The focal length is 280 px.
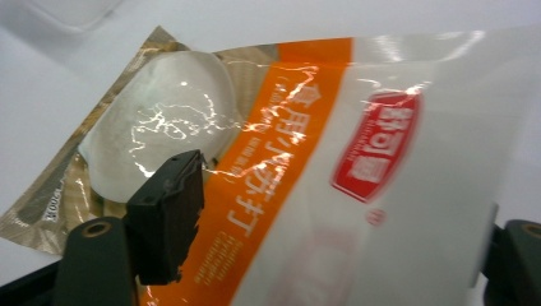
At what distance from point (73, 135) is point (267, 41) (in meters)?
0.148

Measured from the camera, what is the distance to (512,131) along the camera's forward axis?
127 millimetres

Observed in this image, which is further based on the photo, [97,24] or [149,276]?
[97,24]

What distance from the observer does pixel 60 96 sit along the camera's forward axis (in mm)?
209

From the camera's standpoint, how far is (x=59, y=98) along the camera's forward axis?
208mm

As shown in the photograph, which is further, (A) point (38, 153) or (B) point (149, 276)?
(A) point (38, 153)

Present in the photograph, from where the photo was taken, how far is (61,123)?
19.7 centimetres

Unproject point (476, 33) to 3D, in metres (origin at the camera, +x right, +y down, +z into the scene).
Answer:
(0.115, -0.067, 0.152)

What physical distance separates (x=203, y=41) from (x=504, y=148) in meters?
0.188

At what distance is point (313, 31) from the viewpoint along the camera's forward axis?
18.0cm

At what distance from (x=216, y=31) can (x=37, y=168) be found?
0.508ft

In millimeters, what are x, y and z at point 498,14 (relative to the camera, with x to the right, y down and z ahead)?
(128, -78, 154)

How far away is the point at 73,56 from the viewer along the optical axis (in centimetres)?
22.5

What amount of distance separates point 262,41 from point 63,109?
0.155 metres

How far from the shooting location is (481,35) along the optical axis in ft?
0.497

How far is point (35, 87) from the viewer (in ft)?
0.722

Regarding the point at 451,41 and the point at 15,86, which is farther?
the point at 15,86
